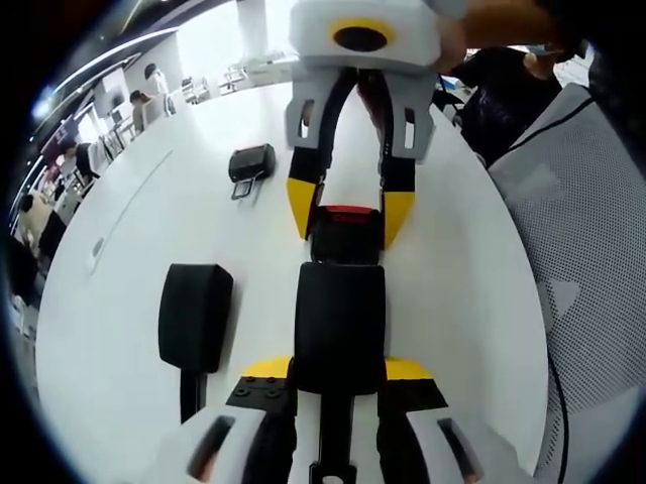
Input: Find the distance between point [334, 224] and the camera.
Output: Roughly 0.149 m from the viewpoint.
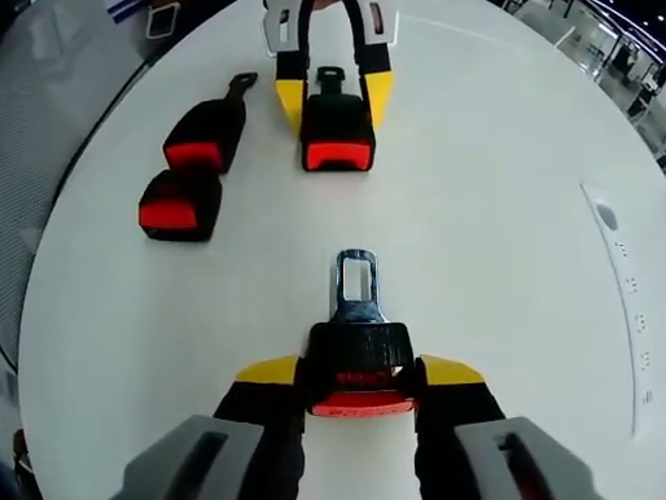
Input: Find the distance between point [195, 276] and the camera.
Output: Roughly 0.156 m from the viewpoint.
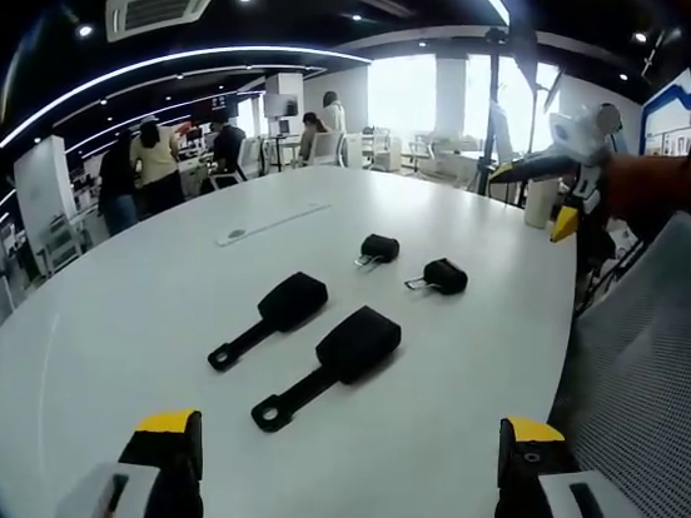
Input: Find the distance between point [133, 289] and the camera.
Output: Roughly 0.339 m from the viewpoint.
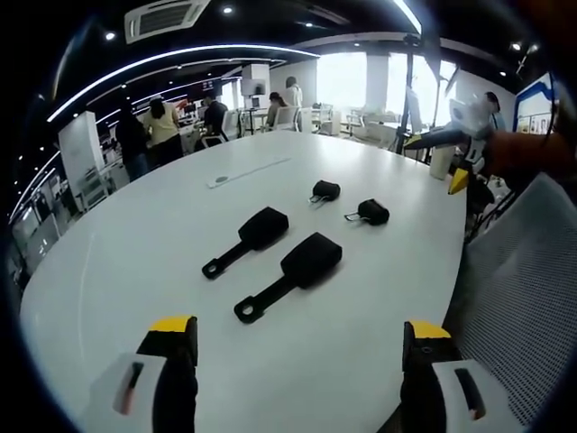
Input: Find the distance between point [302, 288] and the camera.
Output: Roughly 0.234 m from the viewpoint.
